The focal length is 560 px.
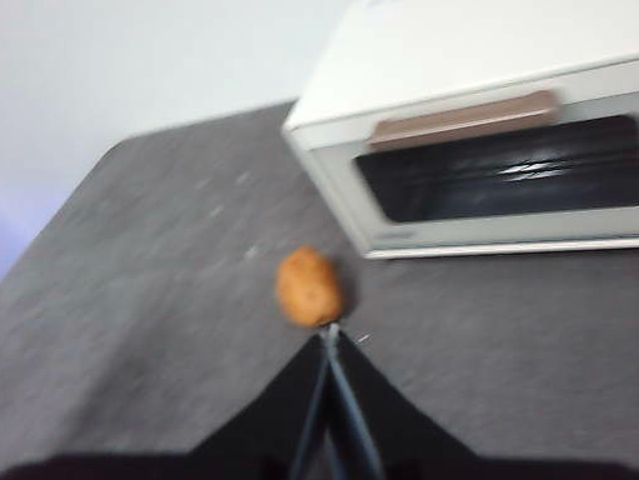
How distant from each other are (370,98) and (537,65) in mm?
123

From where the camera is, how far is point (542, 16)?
0.399 metres

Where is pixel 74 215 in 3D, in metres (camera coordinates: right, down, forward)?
(-0.432, -0.043, 1.008)

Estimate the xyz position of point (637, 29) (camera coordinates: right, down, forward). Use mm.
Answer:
(194, -128, 340)

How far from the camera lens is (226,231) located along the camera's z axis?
76.4 cm

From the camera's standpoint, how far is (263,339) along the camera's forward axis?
597mm

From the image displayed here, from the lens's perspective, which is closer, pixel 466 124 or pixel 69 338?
pixel 466 124

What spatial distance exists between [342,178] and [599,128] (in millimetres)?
208

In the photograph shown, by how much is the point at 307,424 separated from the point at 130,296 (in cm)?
71.6

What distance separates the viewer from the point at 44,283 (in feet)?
2.917

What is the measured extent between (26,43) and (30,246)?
14.41 inches

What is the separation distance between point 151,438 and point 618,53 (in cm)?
52.5

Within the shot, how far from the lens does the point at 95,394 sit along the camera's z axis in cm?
65.9

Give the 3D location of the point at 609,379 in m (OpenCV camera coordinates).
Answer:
(0.213, 0.102, 0.411)

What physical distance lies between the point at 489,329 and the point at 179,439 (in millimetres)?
316

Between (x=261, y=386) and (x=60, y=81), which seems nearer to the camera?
(x=261, y=386)

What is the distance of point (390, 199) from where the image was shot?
19.73 inches

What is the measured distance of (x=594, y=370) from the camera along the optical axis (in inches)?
16.55

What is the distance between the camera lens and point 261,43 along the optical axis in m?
0.899

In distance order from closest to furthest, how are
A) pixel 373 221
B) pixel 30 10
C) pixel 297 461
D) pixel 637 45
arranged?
pixel 297 461 < pixel 637 45 < pixel 373 221 < pixel 30 10

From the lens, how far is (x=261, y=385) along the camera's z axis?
55.6cm

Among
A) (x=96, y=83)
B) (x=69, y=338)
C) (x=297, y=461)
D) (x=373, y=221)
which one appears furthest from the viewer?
(x=96, y=83)
